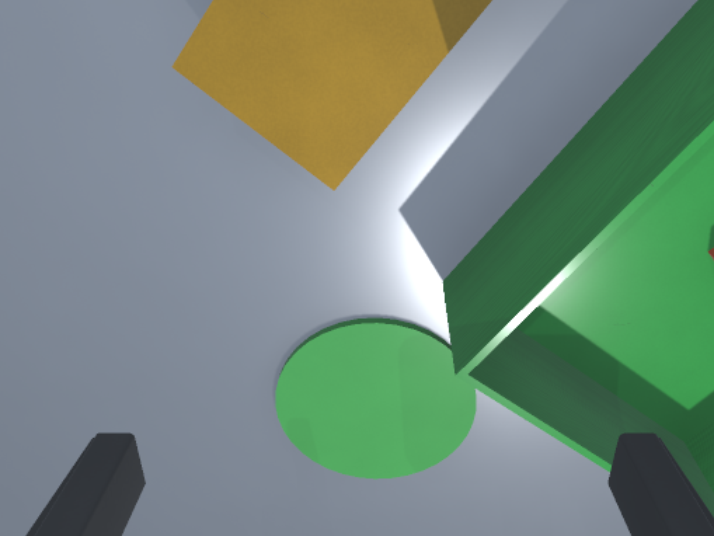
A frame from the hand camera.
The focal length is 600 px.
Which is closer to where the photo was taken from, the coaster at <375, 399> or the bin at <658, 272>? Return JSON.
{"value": "bin"}
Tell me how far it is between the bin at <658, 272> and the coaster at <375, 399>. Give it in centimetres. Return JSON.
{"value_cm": 12.5}
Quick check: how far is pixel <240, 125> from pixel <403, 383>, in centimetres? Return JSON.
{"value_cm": 12.3}
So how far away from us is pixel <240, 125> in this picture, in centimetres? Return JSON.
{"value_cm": 21.2}
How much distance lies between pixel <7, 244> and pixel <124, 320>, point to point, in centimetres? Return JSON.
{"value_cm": 5.1}
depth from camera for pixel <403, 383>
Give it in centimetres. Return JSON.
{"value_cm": 25.6}
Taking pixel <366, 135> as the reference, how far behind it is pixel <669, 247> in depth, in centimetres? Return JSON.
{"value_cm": 5.6}
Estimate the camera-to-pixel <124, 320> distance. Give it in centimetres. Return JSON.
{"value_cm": 25.3}
